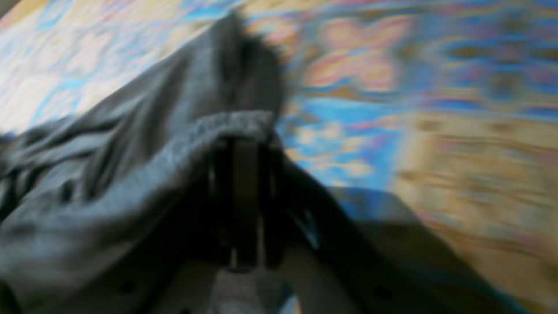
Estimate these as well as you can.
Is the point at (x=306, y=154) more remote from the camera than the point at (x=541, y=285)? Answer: yes
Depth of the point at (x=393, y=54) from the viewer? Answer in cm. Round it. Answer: 23 centimetres
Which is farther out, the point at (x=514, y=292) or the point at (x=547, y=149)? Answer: the point at (x=547, y=149)
